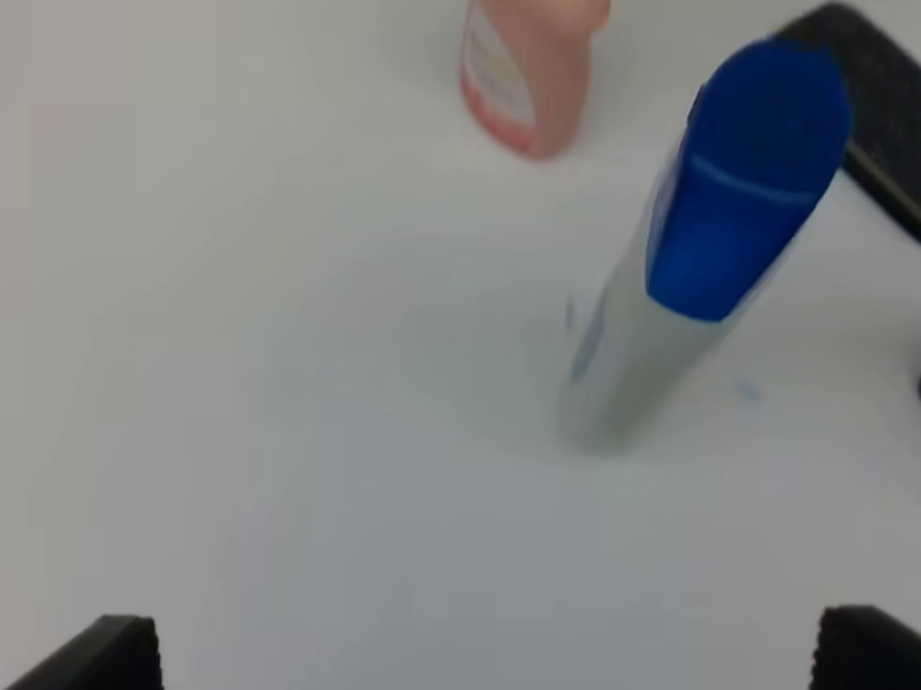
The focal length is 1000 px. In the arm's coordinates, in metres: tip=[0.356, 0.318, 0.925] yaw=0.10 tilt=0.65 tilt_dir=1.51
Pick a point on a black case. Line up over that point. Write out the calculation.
Black case: at (893, 114)
Spot straight below the gripper: (395, 646)
Gap right in the image ≈ 0.191 m
Gap up in the image ≈ 0.197 m
Image right, in the arm's axes = (cos(yaw), sin(yaw)) = (cos(0.10), sin(0.10)) = (0.995, 0.100)
Image up, in the arm's axes = (-sin(yaw), cos(yaw)) = (-0.100, 0.995)
Move = gap right × image right + gap up × image up = 0.191 × (0.995, 0.100) + 0.197 × (-0.100, 0.995) = (0.170, 0.215) m
New position = tip + move = (0.356, 0.318) + (0.170, 0.215) = (0.526, 0.533) m
Distance to move = √(0.170² + 0.215²) = 0.274 m
Lined up to begin with (within 0.02 m)? 0.274 ≥ 0.02, so no
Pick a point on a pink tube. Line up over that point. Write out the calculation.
Pink tube: at (523, 76)
Spot straight below the gripper: (395, 646)
Gap right in the image ≈ 0.043 m
Gap up in the image ≈ 0.194 m
Image right, in the arm's axes = (cos(yaw), sin(yaw)) = (cos(0.10), sin(0.10)) = (0.995, 0.100)
Image up, in the arm's axes = (-sin(yaw), cos(yaw)) = (-0.100, 0.995)
Move = gap right × image right + gap up × image up = 0.043 × (0.995, 0.100) + 0.194 × (-0.100, 0.995) = (0.023, 0.197) m
New position = tip + move = (0.356, 0.318) + (0.023, 0.197) = (0.379, 0.515) m
Distance to move = √(0.023² + 0.197²) = 0.198 m
Lined up to begin with (within 0.02 m)? 0.198 ≥ 0.02, so no
